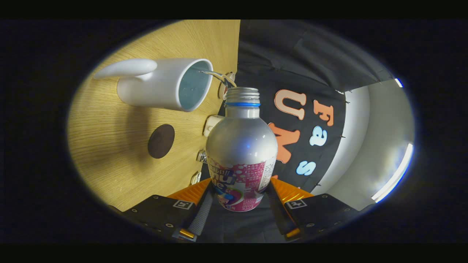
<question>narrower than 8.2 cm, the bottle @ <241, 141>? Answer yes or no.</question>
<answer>Yes</answer>
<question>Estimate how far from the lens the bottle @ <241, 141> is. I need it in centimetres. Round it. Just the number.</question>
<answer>9</answer>
